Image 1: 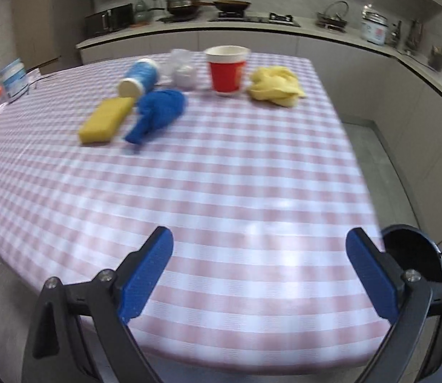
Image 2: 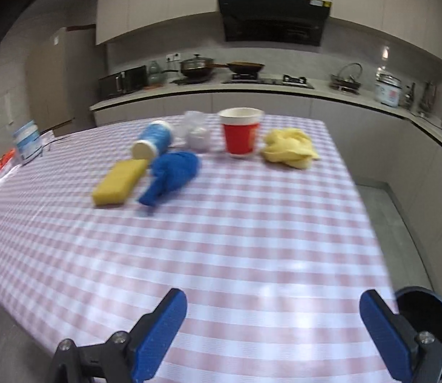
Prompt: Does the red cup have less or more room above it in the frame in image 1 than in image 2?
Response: less

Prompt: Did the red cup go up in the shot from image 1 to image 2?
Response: no

